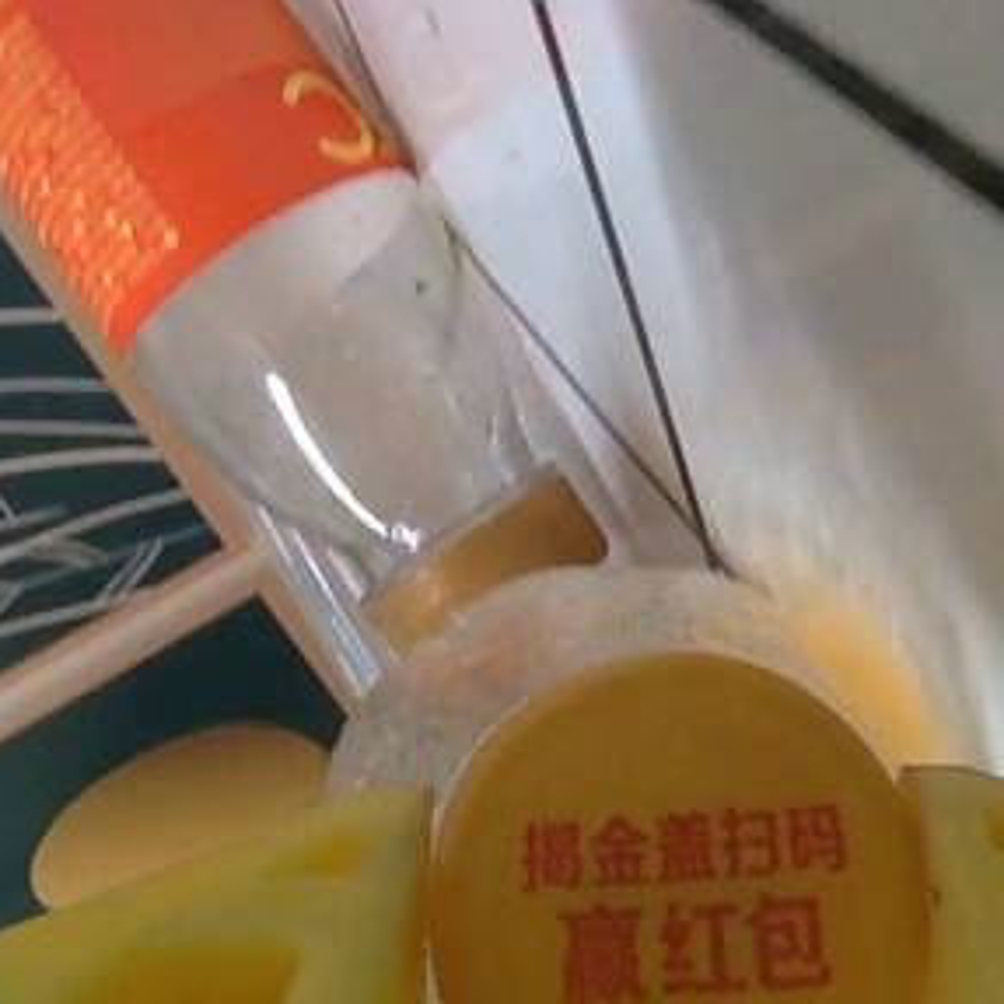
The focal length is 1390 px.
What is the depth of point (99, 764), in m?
0.772
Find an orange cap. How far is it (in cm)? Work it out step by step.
Position in the image: (676, 872)
Opposite edges: (432, 911), (925, 911)
Span in the image = 925 - 432 = 493 px
Actual span: about 2.9 cm
Distance from the camera = focal length * actual span / span in the image = 1390 * 2.9 / 493 = 8.2 cm
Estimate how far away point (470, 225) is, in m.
0.218
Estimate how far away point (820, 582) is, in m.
0.141
